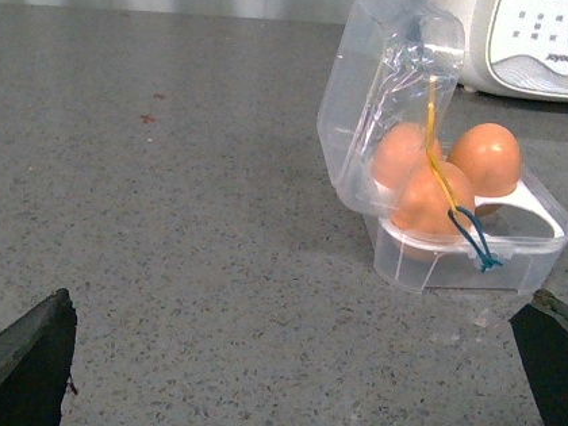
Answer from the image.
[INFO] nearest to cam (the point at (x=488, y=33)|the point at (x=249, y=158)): point at (x=249, y=158)
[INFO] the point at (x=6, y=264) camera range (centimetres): 27.4
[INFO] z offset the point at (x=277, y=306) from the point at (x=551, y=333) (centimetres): 17.3
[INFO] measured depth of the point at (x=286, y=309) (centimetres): 26.6
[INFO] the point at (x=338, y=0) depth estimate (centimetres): 70.7
